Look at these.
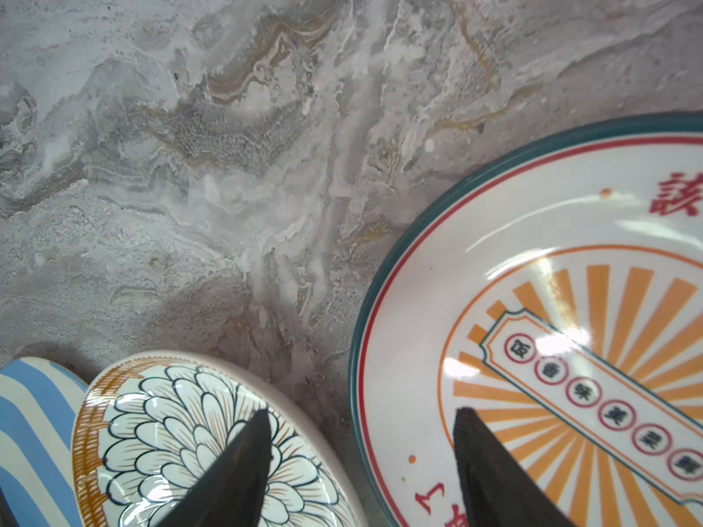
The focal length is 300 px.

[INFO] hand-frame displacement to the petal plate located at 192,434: 0.109 m to the left; 0.096 m down; 0.064 m forward
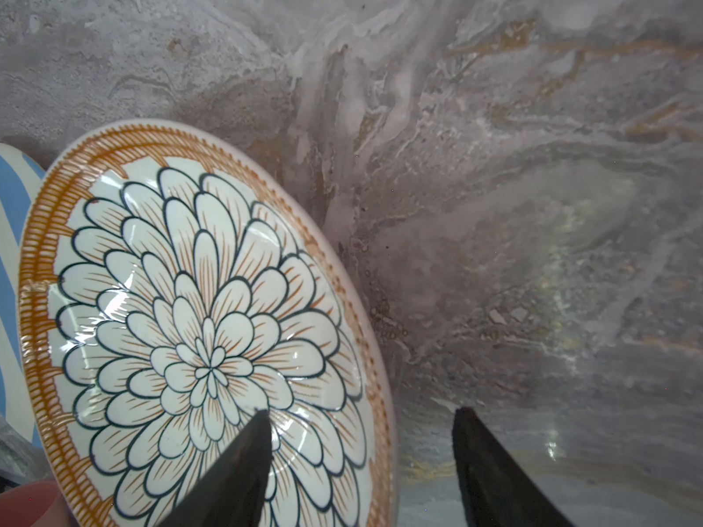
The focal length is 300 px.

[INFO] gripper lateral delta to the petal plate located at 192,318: 0.084 m to the left
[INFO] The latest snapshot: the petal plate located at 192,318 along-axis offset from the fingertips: 0.060 m
